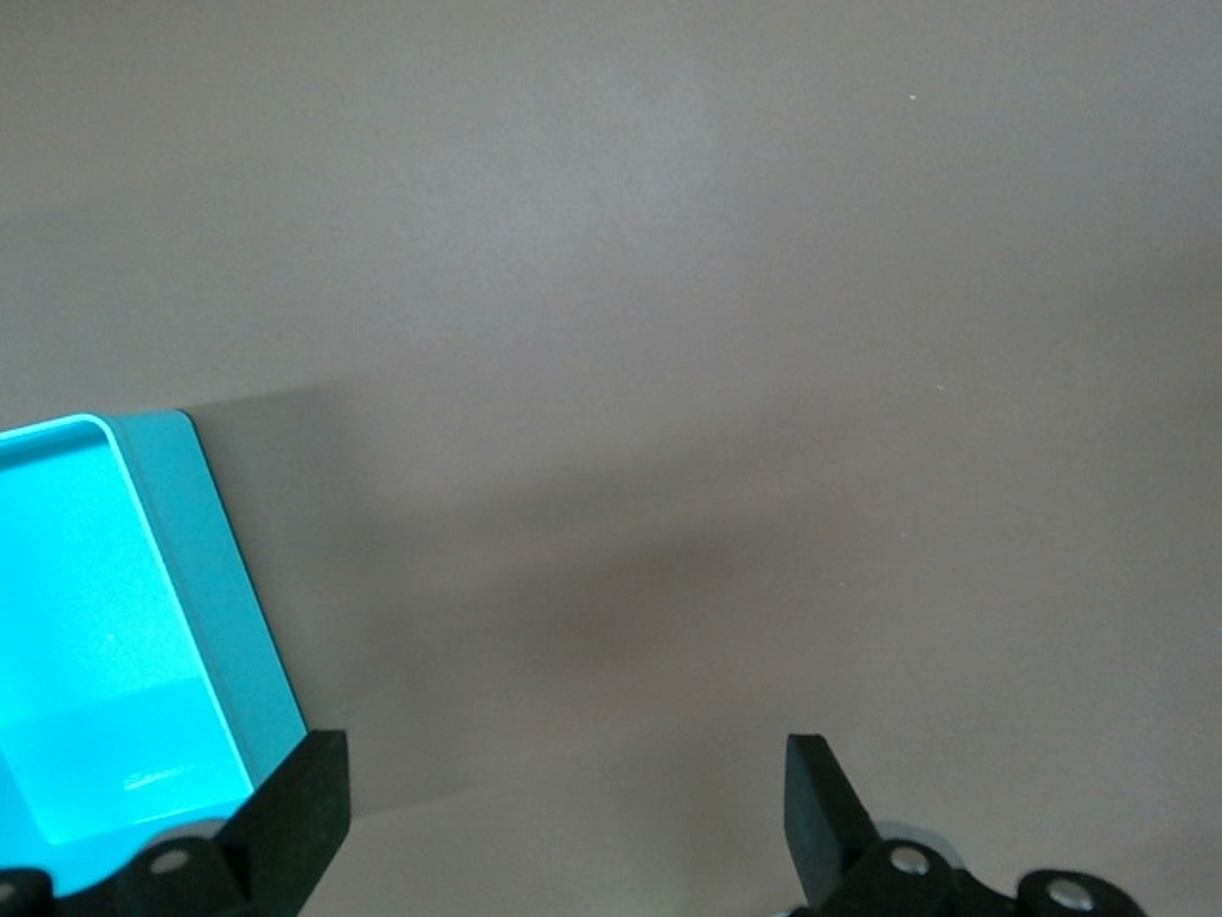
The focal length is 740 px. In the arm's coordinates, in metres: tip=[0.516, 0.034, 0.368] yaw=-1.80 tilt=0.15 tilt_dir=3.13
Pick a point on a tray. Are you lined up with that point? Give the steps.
Tray: pixel (210, 574)
Spot straight below the gripper: (585, 433)
Offset right in the picture ~ -0.246 m
Offset up in the picture ~ -0.076 m
Picture right, in the arm's axes = (cos(yaw), sin(yaw)) = (cos(-1.80), sin(-1.80)) = (-0.227, -0.974)
Picture up, in the arm's axes = (-sin(yaw), cos(yaw)) = (0.974, -0.227)
Move = offset right * picture right + offset up * picture up = -0.246 * (-0.227, -0.974) + (-0.076) * (0.974, -0.227) = (-0.018, 0.257) m
Target = tip + move = (0.516, 0.034) + (-0.018, 0.257) = (0.498, 0.291) m
Length of the move = sqrt((-0.018)**2 + 0.257**2) = 0.258 m
Lined up (within 0.02 m)? 0.258 >= 0.02, so no
